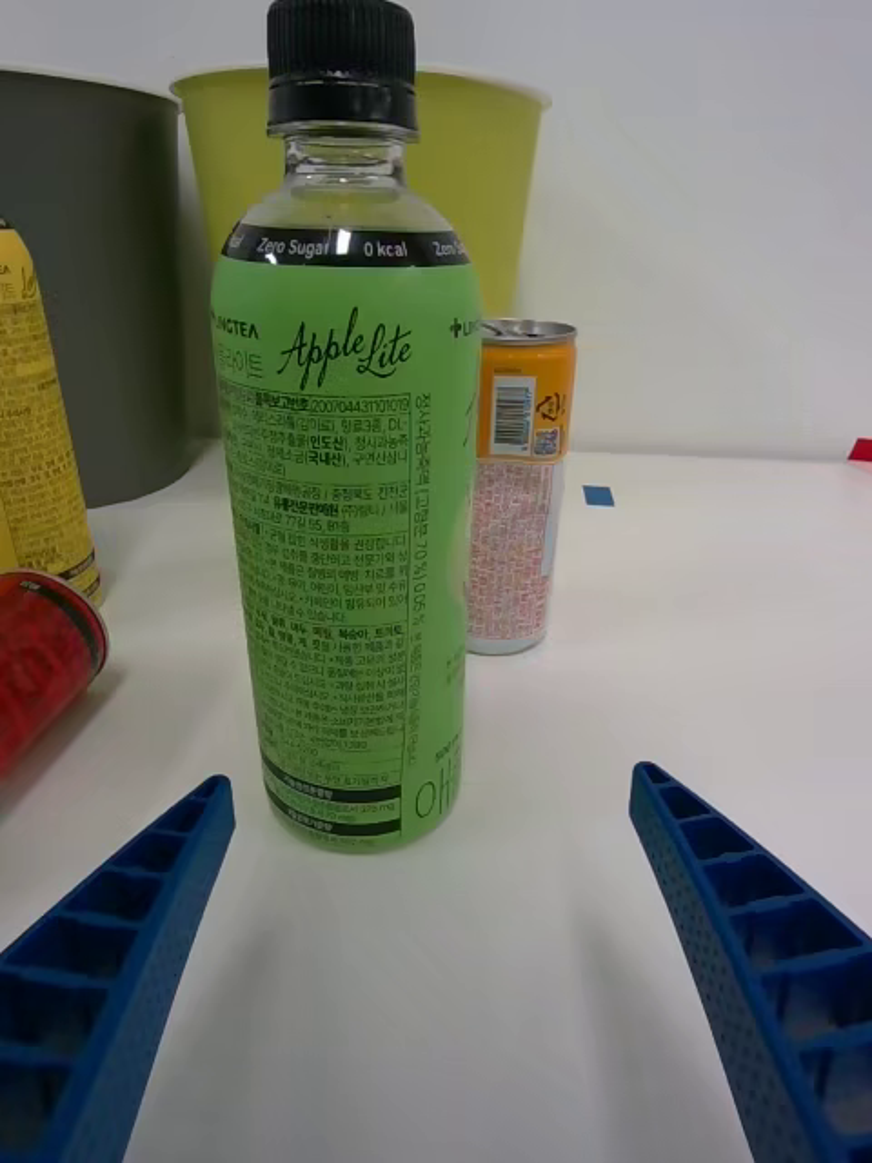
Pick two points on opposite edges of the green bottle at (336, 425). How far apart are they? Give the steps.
Actual size ≈ 5.8 cm
Endpoints: (222, 425), (475, 425)
Size in pixels = 475 − 222 = 253 px
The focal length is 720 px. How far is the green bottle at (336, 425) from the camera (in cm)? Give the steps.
Depth = focal length × actual size ÷ size in pixels = 720 × 5.8 ÷ 253 = 16.5 cm
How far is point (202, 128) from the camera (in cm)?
35.3
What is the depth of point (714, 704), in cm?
28.4
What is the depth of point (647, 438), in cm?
58.0
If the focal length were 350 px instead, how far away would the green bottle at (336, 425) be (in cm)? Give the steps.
Depth = focal length × actual size ÷ size in pixels = 350 × 5.8 ÷ 253 = 8.0 cm
